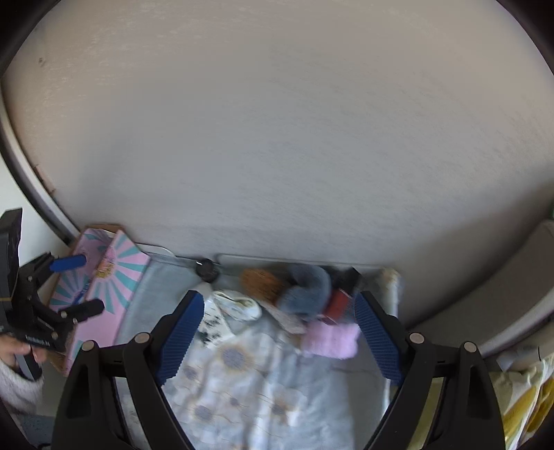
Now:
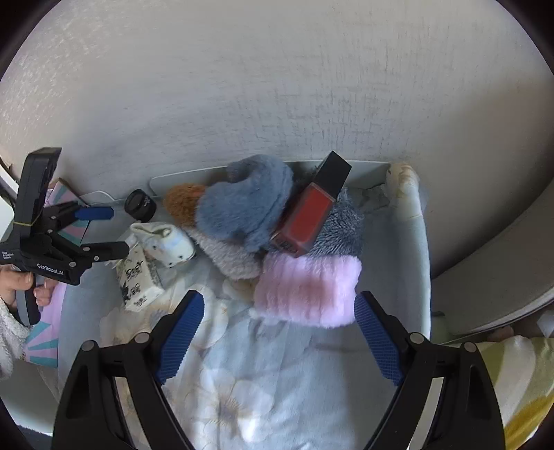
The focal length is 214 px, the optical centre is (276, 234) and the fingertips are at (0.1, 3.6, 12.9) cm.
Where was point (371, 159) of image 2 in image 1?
[372, 265]
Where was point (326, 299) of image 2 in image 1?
[341, 344]
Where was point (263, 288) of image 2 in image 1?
[308, 338]
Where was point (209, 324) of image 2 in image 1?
[269, 357]
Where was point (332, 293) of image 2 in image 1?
[344, 341]
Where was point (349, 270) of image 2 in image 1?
[354, 330]
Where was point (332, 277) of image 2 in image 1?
[345, 333]
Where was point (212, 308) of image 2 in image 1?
[271, 348]
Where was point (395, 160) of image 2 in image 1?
[387, 266]
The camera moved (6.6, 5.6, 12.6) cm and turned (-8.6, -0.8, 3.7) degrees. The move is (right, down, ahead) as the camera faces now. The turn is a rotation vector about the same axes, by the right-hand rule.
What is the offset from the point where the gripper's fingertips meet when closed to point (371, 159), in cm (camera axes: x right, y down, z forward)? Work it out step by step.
Same point in image 1: (372, 265)
Lens distortion: too large to triangulate
Depth by eye ≈ 15.8 cm
Right of the camera ≈ 8.0 cm
Down from the camera ≈ -6.3 cm
From the fingertips = (right, down, depth) - fingertips = (8.0, -6.3, 15.8) - (0.1, 3.6, 12.9) = (7.9, -9.9, 2.9) cm
Between the fingers? no
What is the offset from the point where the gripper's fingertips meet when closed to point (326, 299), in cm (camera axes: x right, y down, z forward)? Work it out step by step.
Same point in image 1: (341, 344)
Lens distortion: too large to triangulate
Depth by eye ≈ 13.9 cm
Right of the camera ≈ 3.5 cm
Down from the camera ≈ 4.4 cm
From the fingertips = (right, down, depth) - fingertips = (3.5, 4.4, 13.9) - (0.1, 3.6, 12.9) = (3.4, 0.8, 1.0) cm
Between the fingers? maybe
